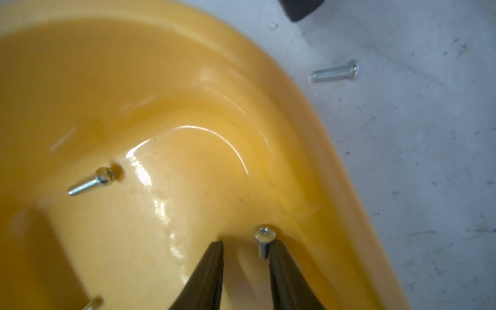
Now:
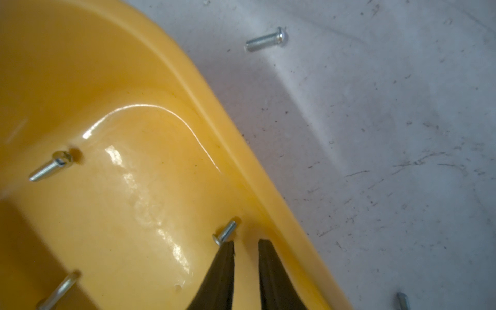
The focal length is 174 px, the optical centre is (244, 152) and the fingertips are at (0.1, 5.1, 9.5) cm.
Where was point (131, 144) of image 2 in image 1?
[175, 167]
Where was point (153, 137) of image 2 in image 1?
[199, 164]
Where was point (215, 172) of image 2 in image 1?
[261, 211]
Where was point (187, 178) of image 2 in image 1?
[231, 214]
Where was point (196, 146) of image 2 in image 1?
[245, 178]
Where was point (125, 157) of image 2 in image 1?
[167, 182]
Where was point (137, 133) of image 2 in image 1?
[183, 156]
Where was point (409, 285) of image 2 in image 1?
out of view
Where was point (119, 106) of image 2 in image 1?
[169, 126]
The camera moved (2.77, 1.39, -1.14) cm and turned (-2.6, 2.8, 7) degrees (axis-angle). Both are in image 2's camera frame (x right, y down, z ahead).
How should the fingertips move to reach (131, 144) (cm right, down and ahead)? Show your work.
In image 1: (175, 167)
Lens distortion: small
Without the rotation = (175, 167) rotated by (2.6, -2.8, -7) degrees = (167, 168)
Parallax in x = 167 - 131 = 36 px
Pixels from centre = 167 - 244 = -77 px
Depth = (focal length * move right - pixels from centre * move ahead) / parallax = (174 * 2.77 - (-77) * (-1.14)) / 36 = (481.98 - 87.78) / 36 = 394.2 / 36 = 10.9 cm
Right of the camera = (x - centre x) * depth / focal length = (131 - 244) * 10.9 / 174 = -7.1 cm
Down from the camera = (y - centre y) * depth / focal length = (144 - 152) * 10.9 / 174 = -0.5 cm
From the fingertips = (right, down, depth) - fingertips = (-7.1, -0.5, 10.9) - (0.1, 5.1, 9.5) = (-7.2, -5.6, 1.4) cm
Between the fingers? no
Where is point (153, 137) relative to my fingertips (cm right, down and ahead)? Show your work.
In image 1: (199, 164)
Lens distortion: small
Without the rotation = (199, 164) rotated by (2.6, -2.8, -7) degrees = (191, 162)
Parallax in x = 191 - 153 = 38 px
Pixels from centre = 191 - 244 = -53 px
Depth = (focal length * move right - pixels from centre * move ahead) / parallax = (174 * 2.77 - (-53) * (-1.14)) / 38 = (481.98 - 60.42) / 38 = 421.56 / 38 = 11.1 cm
Right of the camera = (x - centre x) * depth / focal length = (153 - 244) * 11.1 / 174 = -5.8 cm
Down from the camera = (y - centre y) * depth / focal length = (137 - 152) * 11.1 / 174 = -1.0 cm
From the fingertips = (right, down, depth) - fingertips = (-5.8, -1.0, 11.1) - (0.1, 5.1, 9.5) = (-5.9, -6.1, 1.6) cm
Between the fingers? no
